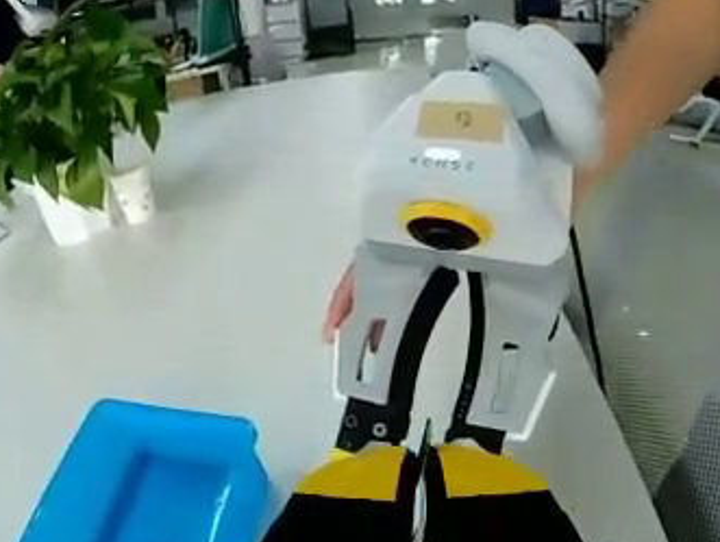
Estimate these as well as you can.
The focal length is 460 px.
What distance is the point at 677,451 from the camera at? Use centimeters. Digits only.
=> 22.3
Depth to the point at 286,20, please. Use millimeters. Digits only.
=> 5333
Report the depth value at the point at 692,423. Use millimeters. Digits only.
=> 224
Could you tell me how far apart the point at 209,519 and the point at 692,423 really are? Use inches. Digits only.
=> 12.0
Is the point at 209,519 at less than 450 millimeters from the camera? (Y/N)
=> Y
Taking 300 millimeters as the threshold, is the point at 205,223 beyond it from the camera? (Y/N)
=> Y
